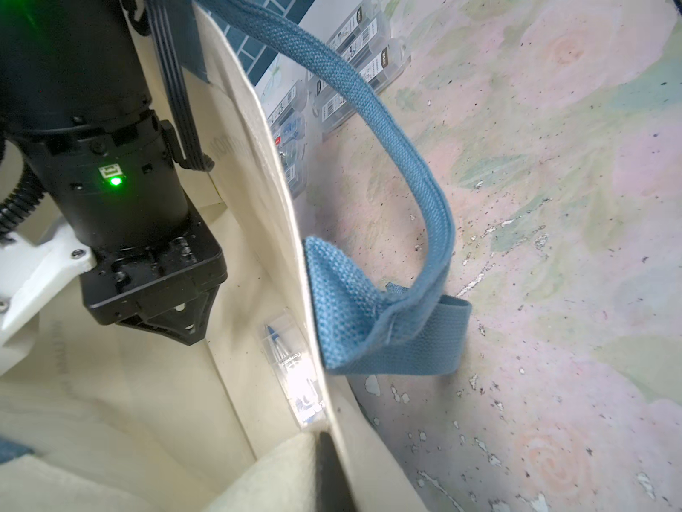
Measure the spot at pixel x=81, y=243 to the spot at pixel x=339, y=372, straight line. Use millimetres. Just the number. 133
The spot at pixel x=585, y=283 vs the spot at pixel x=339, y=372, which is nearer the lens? spot at pixel x=339, y=372
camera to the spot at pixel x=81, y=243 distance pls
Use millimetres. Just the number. 121
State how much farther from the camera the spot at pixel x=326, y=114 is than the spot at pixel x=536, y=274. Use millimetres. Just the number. 225
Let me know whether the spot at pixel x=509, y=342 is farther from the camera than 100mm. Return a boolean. true
